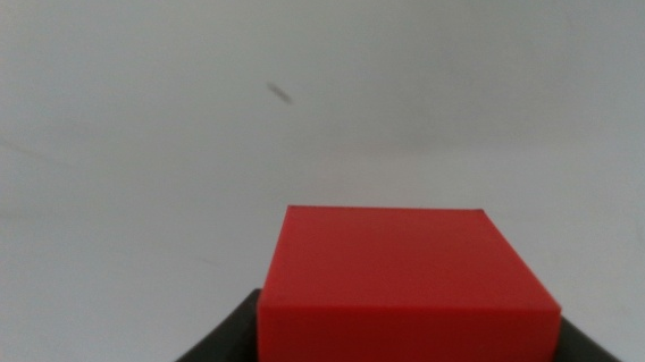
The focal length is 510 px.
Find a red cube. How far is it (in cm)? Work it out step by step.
Position in the image: (409, 311)
Edges: (259, 301), (554, 301)
Apparent size = 554 - 259 = 295 px
Actual size: about 5.5 cm
Distance from the camera = focal length * actual size / apparent size = 510 * 5.5 / 295 = 9.5 cm
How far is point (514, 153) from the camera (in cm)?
20.3
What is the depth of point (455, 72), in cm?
19.6
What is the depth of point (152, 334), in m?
0.211
